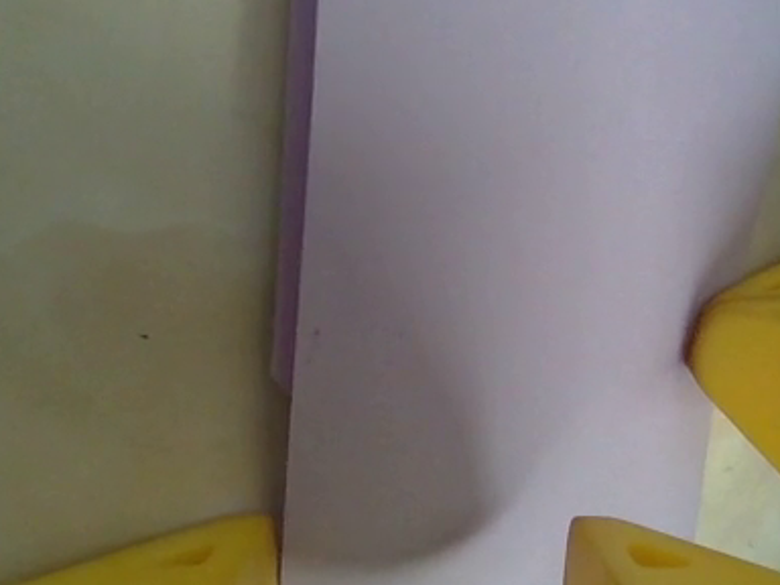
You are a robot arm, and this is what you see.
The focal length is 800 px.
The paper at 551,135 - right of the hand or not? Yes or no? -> yes
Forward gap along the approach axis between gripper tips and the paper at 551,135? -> roughly 34mm
